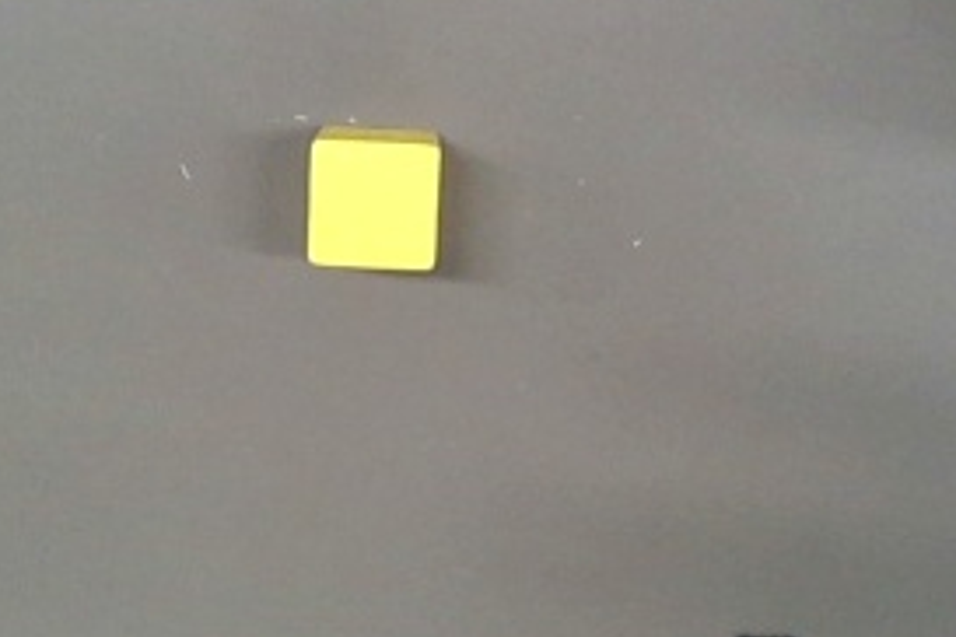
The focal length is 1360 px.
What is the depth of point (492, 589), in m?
0.601
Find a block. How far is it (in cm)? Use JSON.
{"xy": [379, 204], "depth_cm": 52.7}
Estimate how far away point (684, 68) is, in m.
0.567
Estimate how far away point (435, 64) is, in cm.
56.7
